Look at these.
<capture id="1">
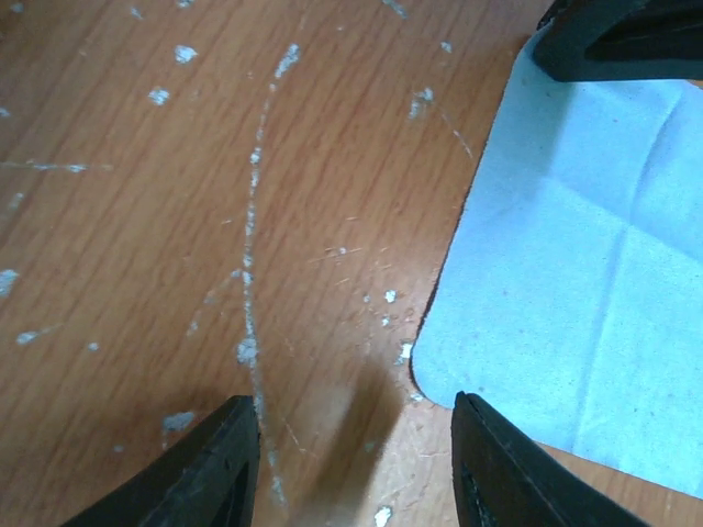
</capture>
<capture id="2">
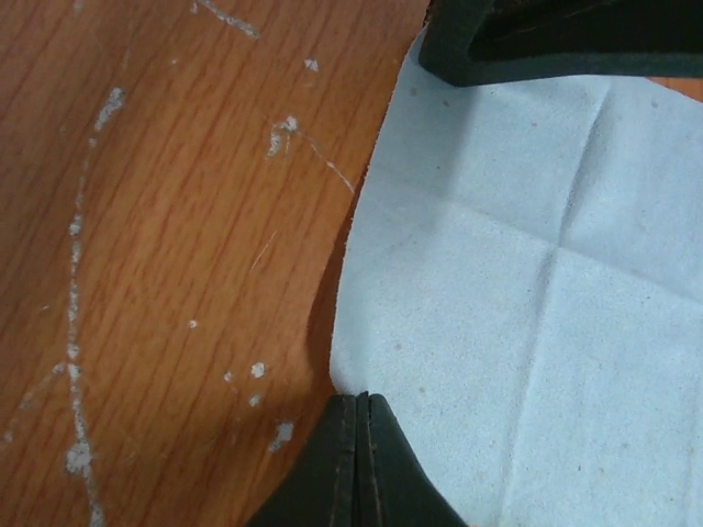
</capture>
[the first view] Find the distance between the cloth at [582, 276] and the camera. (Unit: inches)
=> approx. 5.1 inches
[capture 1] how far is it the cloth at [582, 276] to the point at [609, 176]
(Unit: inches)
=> approx. 1.4 inches
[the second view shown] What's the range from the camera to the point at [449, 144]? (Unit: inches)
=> approx. 4.3 inches
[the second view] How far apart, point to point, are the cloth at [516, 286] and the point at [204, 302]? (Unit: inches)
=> approx. 3.0 inches
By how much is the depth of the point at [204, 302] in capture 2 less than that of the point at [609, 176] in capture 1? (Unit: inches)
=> 1.7 inches
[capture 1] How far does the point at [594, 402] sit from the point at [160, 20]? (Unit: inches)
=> approx. 6.2 inches
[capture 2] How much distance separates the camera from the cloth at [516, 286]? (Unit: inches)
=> approx. 4.3 inches
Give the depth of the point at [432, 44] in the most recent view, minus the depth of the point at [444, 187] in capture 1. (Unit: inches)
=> -0.8 inches
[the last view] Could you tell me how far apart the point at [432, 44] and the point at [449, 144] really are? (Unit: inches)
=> approx. 0.9 inches
